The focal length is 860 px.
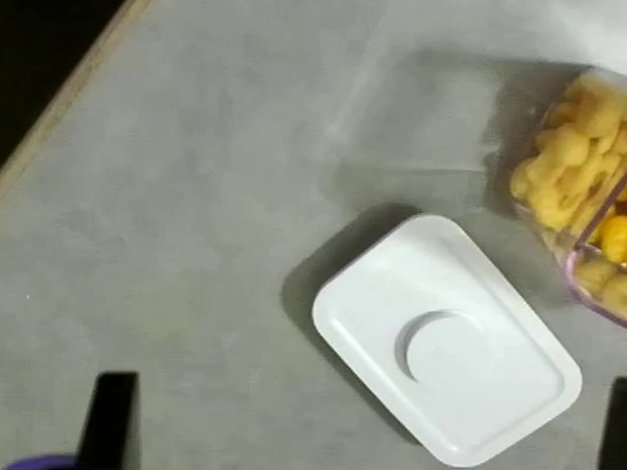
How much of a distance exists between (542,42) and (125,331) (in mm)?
309

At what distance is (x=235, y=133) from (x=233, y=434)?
0.21m

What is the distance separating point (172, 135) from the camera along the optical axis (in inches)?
20.57

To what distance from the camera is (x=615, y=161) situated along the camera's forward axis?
1.529 ft

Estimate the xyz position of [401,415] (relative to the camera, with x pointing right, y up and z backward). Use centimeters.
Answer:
(5.5, -11.5, -54.4)

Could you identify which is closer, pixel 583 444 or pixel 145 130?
pixel 145 130

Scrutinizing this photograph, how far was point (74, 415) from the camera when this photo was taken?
1.911 feet

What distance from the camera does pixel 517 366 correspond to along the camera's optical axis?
21.09 inches

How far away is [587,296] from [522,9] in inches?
7.25

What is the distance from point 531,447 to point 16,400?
1.172 feet

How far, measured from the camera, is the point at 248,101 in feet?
1.70

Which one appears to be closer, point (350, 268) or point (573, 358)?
point (350, 268)

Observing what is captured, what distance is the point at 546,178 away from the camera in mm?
494

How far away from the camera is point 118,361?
569 mm

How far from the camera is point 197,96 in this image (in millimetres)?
515

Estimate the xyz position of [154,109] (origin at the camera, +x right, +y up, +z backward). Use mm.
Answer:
(-96, 75, -517)

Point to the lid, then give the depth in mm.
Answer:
(488,409), 544 mm

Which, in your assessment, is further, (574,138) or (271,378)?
(271,378)
